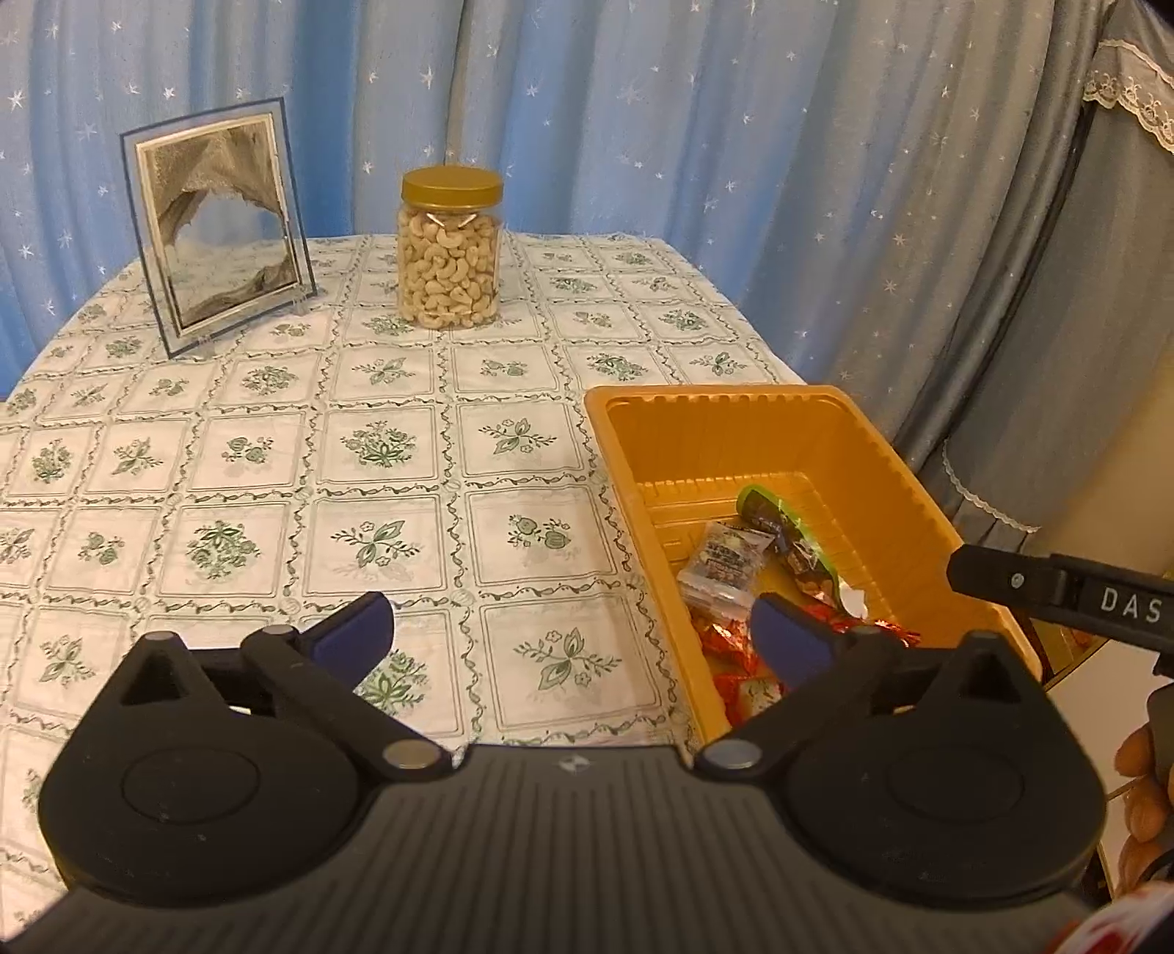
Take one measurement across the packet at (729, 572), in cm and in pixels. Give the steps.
Actual size ≈ 3.8 cm
Endpoints: (689, 559), (754, 580)
Size in the image = √((754 - 689)² + (580 - 559)²) = 68 px
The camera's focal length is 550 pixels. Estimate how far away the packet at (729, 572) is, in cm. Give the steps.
Depth = focal length · actual size / size in the image = 550 · 3.8 / 68 = 30.7 cm
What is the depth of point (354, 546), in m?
0.308
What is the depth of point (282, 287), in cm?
47.2
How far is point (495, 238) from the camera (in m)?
0.474
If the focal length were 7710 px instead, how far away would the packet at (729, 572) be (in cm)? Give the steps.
Depth = focal length · actual size / size in the image = 7710 · 3.8 / 68 = 430.9 cm
